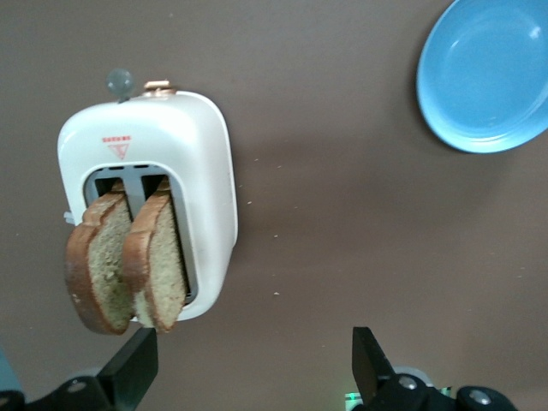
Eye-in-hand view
- Checking: how far is the surface at (188, 117) from my camera right now?
- 304 millimeters or so.
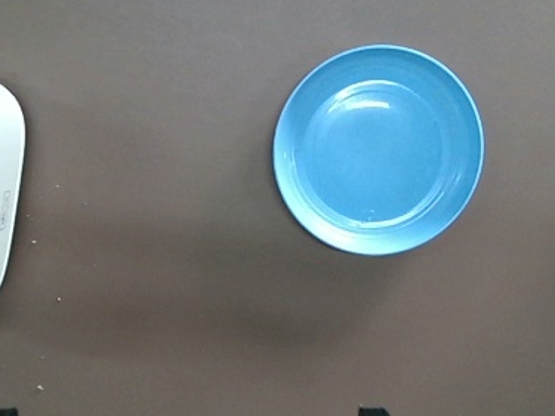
- Checking: how far is the surface at (256, 311) from my camera right now?
- 593 millimeters or so.
